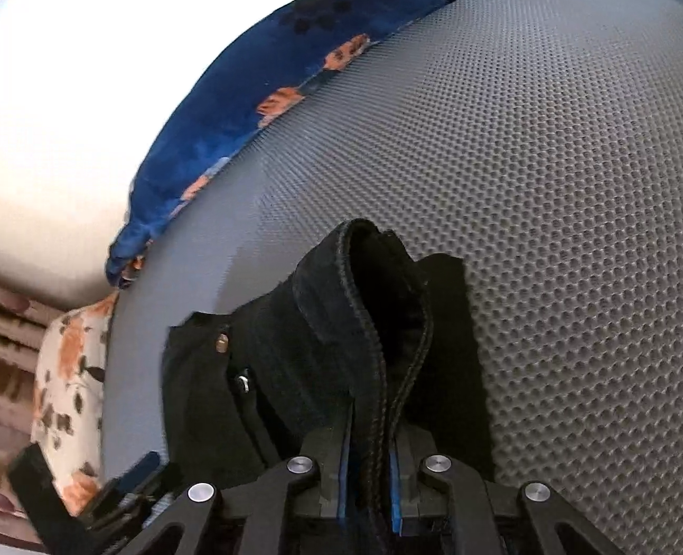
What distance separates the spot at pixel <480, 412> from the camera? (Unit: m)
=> 0.117m.
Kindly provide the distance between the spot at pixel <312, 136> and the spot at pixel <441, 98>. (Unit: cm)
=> 13.8cm.
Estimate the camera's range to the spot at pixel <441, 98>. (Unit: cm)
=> 20.8cm.
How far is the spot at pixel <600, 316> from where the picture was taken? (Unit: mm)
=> 99mm.
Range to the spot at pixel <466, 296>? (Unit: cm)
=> 14.3cm.
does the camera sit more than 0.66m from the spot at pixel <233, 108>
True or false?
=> False.
